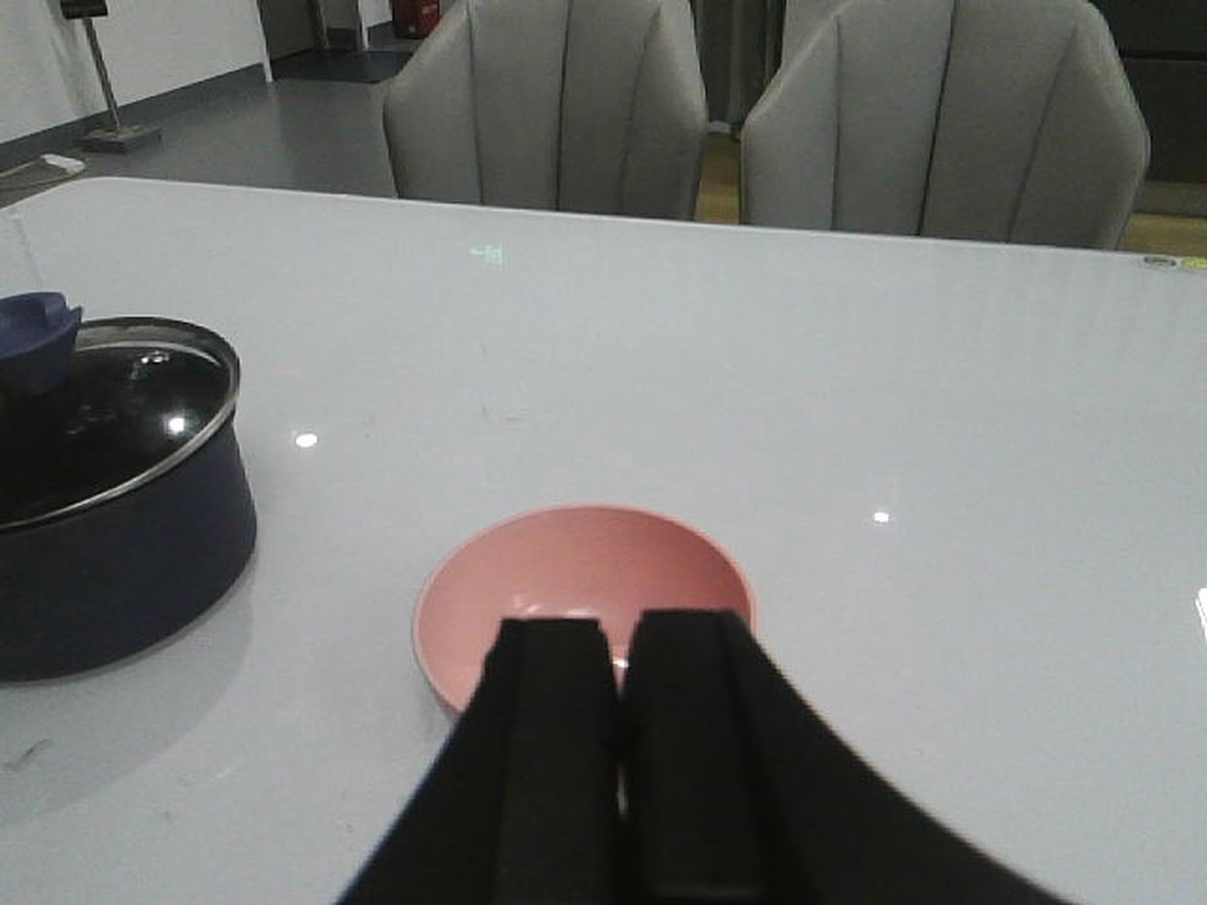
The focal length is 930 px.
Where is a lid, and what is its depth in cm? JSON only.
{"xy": [148, 387], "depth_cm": 46.2}
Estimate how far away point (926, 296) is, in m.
0.75
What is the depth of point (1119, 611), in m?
0.44
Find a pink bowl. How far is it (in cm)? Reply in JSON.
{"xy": [606, 564], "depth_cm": 42.4}
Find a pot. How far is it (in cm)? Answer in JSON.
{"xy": [127, 513], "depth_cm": 38.9}
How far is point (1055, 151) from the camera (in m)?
1.13
